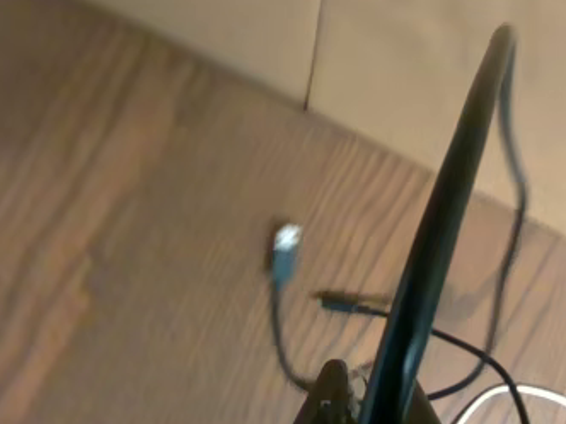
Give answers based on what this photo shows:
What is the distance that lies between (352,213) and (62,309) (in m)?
0.195

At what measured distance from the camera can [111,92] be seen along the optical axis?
401 millimetres

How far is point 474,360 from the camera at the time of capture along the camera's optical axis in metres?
0.358

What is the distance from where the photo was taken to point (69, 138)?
392 millimetres

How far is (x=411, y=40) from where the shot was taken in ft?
0.903

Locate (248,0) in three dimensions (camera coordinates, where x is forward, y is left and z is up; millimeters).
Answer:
(319, 19, 120)

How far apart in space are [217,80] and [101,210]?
0.120m

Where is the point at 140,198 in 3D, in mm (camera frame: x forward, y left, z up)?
(382, 93, 9)

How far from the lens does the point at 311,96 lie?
0.382 metres

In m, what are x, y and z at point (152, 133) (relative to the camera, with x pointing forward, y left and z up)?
(0.394, 0.088, 0.054)

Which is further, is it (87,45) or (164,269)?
(87,45)

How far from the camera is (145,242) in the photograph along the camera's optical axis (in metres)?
0.375

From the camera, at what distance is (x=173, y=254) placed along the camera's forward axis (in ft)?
1.226

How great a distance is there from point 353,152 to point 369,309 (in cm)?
11.1

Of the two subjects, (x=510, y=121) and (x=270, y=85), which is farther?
(x=270, y=85)

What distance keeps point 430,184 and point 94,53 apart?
10.03 inches

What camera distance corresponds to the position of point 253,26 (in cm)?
34.2

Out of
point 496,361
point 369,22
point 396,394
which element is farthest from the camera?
point 496,361

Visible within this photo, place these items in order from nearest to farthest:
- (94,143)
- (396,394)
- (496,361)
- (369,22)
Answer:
1. (396,394)
2. (369,22)
3. (496,361)
4. (94,143)

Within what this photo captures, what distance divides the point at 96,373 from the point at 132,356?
23mm

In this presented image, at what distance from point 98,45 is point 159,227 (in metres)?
0.141

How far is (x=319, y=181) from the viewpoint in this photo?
387mm
